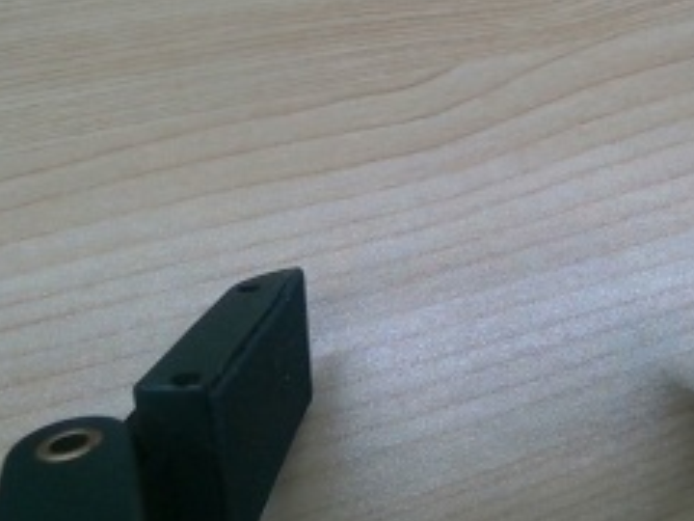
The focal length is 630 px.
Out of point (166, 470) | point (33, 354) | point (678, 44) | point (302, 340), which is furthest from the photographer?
point (678, 44)

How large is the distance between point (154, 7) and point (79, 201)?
2.33 inches

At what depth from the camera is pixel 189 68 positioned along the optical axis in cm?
15.7

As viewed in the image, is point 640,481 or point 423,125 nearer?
point 640,481

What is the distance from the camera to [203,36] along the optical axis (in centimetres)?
16.1

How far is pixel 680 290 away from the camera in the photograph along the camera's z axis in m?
0.114

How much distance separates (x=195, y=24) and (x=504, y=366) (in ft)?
0.373

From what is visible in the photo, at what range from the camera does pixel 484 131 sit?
13.8 centimetres

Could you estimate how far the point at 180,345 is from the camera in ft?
0.254

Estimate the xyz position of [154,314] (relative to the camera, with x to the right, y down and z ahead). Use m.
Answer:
(-0.035, 0.010, 0.125)

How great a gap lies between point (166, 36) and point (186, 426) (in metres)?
0.121

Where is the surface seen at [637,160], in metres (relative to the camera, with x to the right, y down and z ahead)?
(0.063, -0.022, 0.129)

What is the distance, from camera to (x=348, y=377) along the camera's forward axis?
11.4 centimetres

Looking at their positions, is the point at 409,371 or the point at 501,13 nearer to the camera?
the point at 409,371

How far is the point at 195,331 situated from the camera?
0.263 ft

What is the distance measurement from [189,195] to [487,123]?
0.066m

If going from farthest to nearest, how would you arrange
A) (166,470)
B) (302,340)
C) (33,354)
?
1. (33,354)
2. (302,340)
3. (166,470)

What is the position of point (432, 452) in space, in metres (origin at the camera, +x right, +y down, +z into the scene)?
(0.015, 0.033, 0.105)

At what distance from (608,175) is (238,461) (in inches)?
3.82

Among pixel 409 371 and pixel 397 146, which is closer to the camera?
pixel 409 371

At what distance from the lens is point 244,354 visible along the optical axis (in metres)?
0.075

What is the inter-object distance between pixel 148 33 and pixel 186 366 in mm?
117

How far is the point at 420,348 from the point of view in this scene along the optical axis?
0.115m
